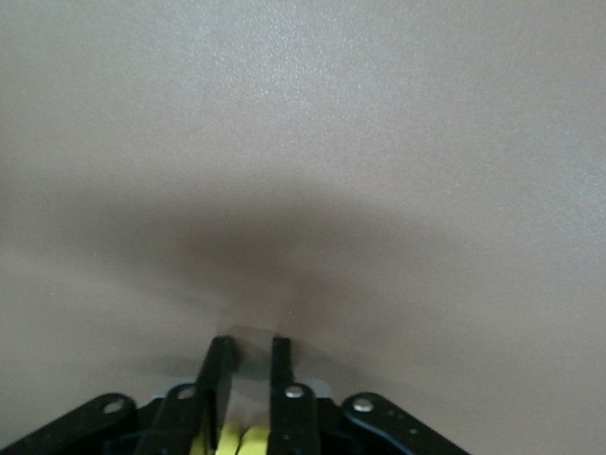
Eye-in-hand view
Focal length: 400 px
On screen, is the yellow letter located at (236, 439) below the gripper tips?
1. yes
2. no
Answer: 1
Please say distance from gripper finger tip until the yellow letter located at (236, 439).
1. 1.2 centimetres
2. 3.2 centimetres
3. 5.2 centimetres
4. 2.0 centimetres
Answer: 2
